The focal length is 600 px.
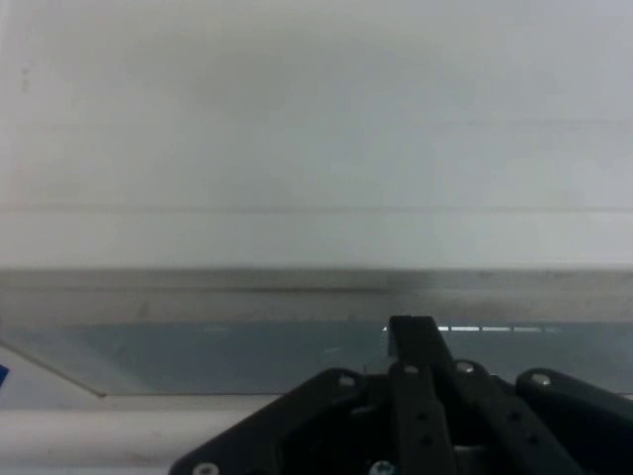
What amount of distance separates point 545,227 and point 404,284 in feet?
0.171

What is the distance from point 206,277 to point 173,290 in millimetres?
15

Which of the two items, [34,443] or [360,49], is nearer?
[34,443]

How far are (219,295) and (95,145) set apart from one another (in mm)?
70

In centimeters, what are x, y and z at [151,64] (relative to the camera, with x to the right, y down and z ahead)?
(-6.4, -6.6, 23.2)

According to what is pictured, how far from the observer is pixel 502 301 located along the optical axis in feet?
0.721

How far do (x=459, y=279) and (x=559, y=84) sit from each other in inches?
3.45

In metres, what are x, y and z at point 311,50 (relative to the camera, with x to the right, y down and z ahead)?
(-0.002, -0.073, 0.235)

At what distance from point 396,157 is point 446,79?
40mm

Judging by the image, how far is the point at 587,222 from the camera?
208 millimetres

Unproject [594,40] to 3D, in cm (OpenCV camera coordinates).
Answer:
(10.9, -7.8, 23.8)

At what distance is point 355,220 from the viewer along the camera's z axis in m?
0.207

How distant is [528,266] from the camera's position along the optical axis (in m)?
0.202

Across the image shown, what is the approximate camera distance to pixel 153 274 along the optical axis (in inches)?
7.96

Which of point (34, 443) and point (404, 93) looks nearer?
point (34, 443)

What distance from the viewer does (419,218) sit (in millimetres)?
208

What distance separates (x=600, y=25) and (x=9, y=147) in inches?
9.08

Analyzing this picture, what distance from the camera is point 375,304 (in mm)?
221

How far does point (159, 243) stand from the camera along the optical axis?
0.666 ft

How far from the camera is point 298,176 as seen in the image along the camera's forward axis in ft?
0.701
